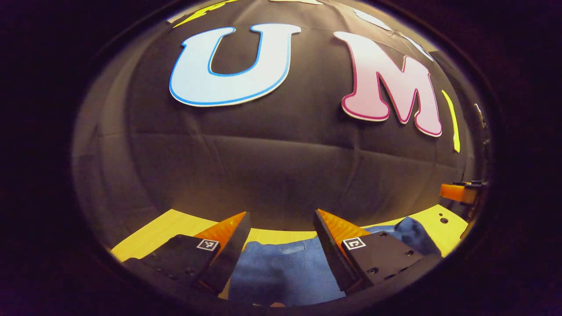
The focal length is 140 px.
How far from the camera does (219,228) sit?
100 mm

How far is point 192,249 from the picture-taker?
0.058 meters

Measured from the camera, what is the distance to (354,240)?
71 mm

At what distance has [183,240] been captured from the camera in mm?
65

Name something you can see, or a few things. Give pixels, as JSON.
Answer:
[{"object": "blue knitted garment", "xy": [281, 270]}, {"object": "light wooden table", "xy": [163, 228]}]

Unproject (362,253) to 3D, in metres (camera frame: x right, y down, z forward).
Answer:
(0.048, 0.061, 0.055)

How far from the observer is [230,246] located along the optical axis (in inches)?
3.27

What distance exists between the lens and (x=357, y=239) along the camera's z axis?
0.071m

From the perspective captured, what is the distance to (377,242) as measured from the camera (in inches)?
2.44

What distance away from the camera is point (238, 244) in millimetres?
96
